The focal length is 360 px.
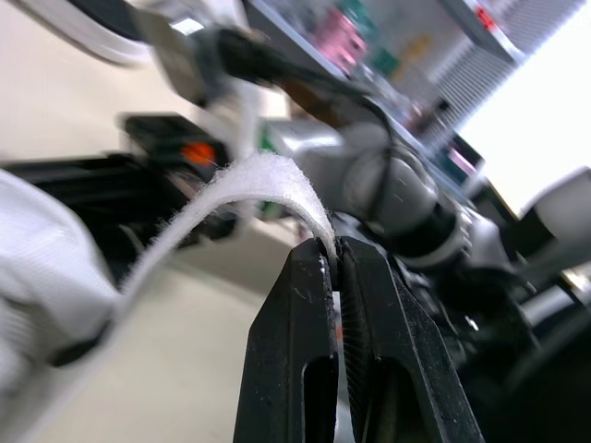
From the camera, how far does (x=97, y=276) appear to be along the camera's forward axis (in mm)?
119

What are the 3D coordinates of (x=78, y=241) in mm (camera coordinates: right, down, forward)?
(-71, 6, 116)

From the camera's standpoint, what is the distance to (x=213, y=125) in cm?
15.7

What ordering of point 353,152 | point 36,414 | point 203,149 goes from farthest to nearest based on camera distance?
point 353,152, point 203,149, point 36,414

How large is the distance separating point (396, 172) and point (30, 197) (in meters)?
0.179

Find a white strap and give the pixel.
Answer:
(250, 180)

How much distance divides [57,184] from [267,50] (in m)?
0.095

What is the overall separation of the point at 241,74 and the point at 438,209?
16.6 centimetres

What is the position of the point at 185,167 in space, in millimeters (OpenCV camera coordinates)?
(-47, -23, 153)

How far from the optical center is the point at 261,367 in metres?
0.059

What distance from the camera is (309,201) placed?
0.291ft

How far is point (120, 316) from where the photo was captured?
152mm

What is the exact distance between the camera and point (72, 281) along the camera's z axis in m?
0.109

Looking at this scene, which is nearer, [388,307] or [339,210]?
[388,307]

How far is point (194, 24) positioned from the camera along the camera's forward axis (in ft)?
0.428

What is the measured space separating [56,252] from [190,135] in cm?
7.2

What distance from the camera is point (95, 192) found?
14.3cm
